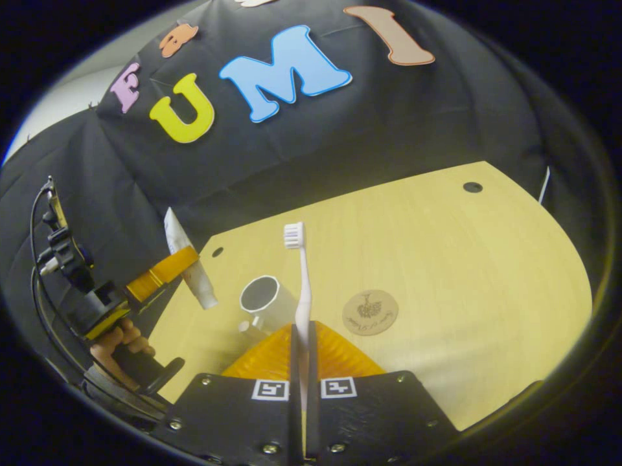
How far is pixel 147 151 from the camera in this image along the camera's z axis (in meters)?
0.672

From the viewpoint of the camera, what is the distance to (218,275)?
0.587 meters

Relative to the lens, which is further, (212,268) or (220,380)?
(212,268)

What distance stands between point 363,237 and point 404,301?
0.207 m

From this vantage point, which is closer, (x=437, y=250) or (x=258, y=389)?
(x=258, y=389)

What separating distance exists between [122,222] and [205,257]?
0.494 metres

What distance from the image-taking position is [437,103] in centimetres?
37.8

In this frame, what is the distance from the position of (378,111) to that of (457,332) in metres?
0.578

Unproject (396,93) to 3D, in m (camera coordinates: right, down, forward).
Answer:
(0.230, -0.417, 0.396)

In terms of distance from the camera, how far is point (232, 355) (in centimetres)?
32.3

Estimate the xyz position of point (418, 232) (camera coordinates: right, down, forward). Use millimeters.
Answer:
(224, -4, 392)

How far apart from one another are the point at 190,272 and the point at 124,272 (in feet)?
2.704

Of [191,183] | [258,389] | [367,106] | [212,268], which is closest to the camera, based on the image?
[258,389]

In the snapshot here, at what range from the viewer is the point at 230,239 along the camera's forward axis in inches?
30.40

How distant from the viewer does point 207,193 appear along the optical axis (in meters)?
0.791

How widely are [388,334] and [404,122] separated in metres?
0.562

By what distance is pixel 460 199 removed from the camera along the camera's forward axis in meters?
0.409

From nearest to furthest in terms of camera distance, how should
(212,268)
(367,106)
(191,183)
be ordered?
(367,106)
(212,268)
(191,183)

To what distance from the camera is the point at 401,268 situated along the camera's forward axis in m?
0.337

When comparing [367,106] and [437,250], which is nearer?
[437,250]

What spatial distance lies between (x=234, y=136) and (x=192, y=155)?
226 millimetres

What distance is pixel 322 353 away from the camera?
9.9cm

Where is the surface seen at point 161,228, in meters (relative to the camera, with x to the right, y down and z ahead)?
(-0.772, -0.035, 0.882)
